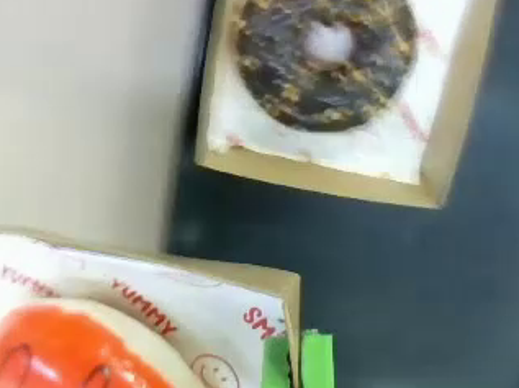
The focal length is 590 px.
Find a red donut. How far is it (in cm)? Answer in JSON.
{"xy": [82, 387], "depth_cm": 14.1}
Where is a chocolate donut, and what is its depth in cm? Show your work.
Position in the image: (326, 40)
Edges: (236, 43), (415, 43)
Size in the image = 415 - 236 = 179 px
True size ~ 8.8 cm
Depth = focal length * true size / size in the image = 590 * 8.8 / 179 = 29.0 cm
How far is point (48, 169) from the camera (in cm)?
34.5
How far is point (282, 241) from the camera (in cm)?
35.3
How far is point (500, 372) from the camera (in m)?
0.389
